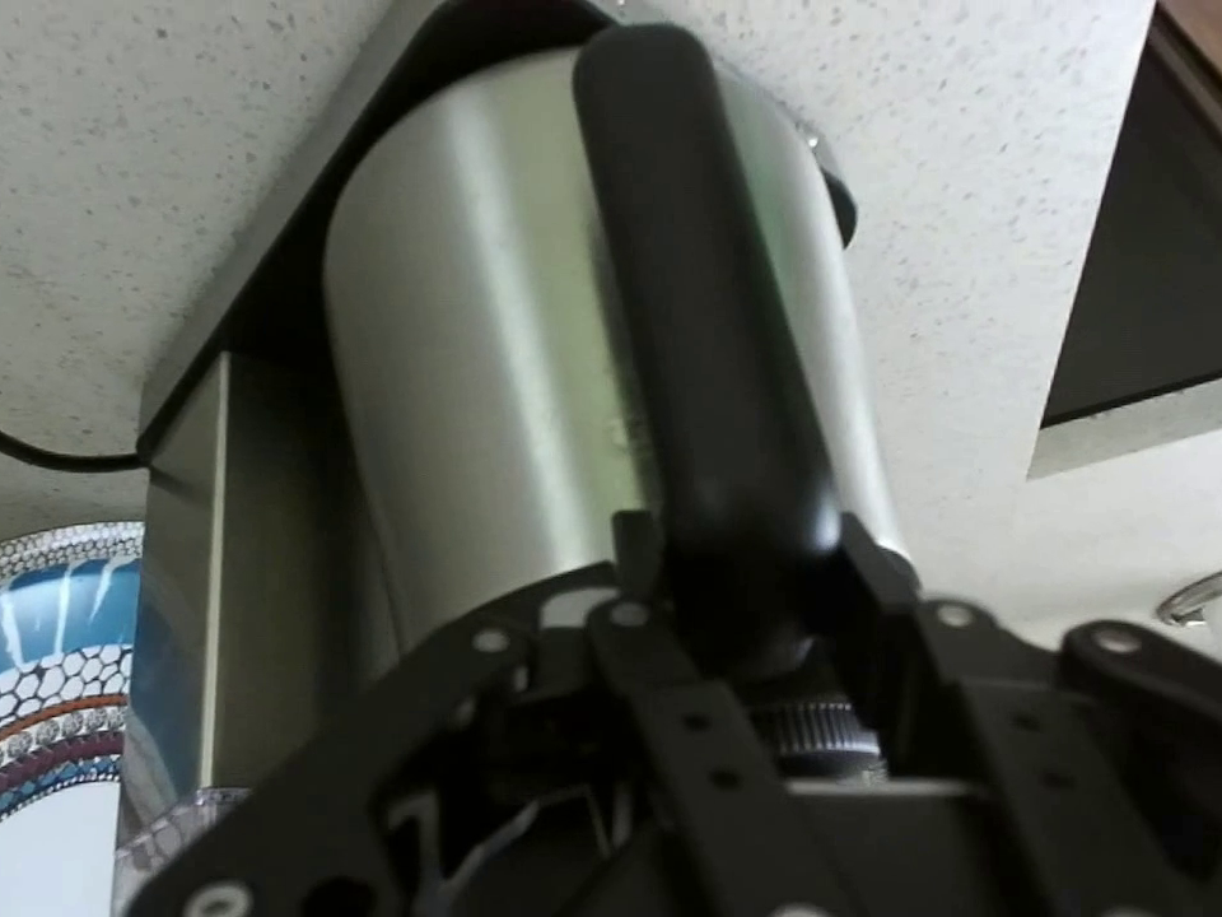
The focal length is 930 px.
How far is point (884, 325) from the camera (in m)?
0.44
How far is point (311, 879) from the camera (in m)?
0.08
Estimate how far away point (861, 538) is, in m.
0.15
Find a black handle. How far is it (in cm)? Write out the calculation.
Pixel: (746, 482)
Endpoints: (632, 362), (788, 331)
Size in pixels = √((788 − 632)² + (362 − 331)²) = 159 px
True size ≈ 2.6 cm
Depth = focal length × true size ÷ size in pixels = 930 × 2.6 ÷ 159 = 15.2 cm
